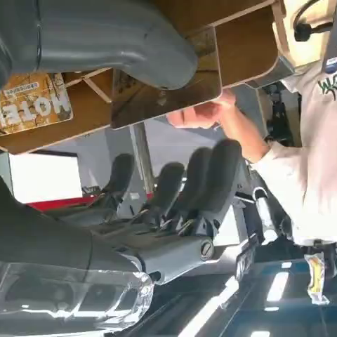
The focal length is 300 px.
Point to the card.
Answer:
(29, 103)

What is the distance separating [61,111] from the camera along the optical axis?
191mm

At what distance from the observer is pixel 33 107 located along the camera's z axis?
0.635 ft

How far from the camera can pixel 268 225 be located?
1949 mm

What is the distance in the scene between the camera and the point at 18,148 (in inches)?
9.09

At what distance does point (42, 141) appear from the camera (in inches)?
8.78

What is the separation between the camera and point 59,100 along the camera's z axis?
19.1 centimetres

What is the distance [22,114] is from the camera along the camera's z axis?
0.643 ft
